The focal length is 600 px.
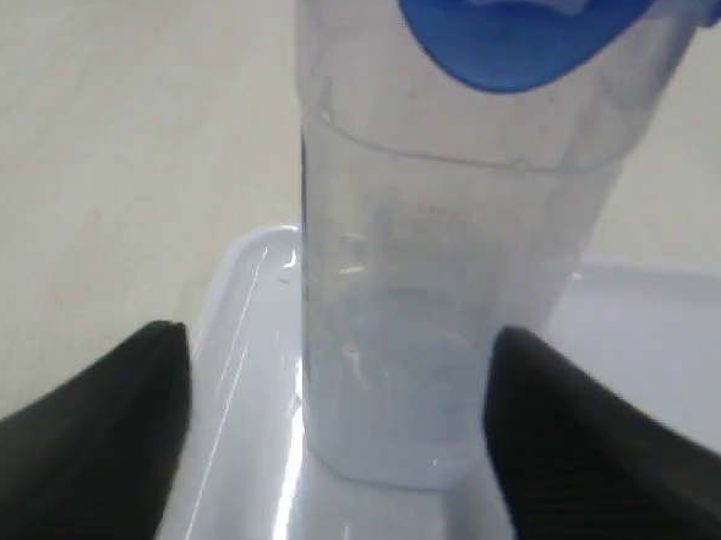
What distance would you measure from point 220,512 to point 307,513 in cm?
2.6

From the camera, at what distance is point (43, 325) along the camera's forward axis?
0.760ft

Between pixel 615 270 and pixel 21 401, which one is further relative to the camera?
pixel 615 270

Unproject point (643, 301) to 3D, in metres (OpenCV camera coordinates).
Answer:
(0.119, 0.013, 0.261)

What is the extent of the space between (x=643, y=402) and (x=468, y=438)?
0.226 ft

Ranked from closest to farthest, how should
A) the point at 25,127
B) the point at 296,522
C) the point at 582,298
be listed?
1. the point at 296,522
2. the point at 582,298
3. the point at 25,127

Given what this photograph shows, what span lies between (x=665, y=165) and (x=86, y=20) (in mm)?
416

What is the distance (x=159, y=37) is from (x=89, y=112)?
114mm

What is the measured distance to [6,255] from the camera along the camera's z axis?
0.846ft

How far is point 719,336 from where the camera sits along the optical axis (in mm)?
250

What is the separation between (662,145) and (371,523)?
292 mm

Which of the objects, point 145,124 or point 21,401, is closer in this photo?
point 21,401

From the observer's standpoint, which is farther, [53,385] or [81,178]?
[81,178]

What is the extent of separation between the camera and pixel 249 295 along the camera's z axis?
0.248 metres

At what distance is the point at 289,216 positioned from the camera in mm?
287

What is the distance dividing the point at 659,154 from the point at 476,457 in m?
0.240

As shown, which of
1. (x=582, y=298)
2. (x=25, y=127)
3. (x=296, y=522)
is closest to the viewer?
(x=296, y=522)

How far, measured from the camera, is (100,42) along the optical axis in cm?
42.2

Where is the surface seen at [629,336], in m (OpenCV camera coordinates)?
(0.107, 0.026, 0.246)

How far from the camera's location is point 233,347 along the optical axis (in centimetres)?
22.8

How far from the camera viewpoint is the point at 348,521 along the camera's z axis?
18.4 cm

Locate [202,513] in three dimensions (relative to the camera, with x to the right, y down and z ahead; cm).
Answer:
(-4.7, 7.2, 18.4)

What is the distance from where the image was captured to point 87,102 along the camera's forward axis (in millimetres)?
358
